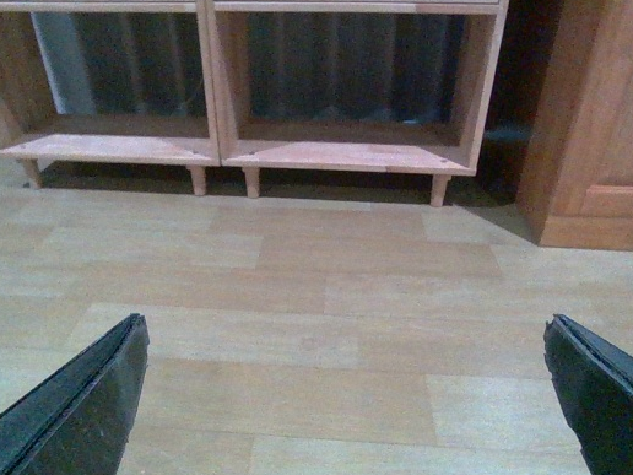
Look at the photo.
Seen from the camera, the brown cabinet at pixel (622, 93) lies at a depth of 0.869m.
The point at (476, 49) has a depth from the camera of 1.041m.
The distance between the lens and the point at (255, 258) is 1.012m.
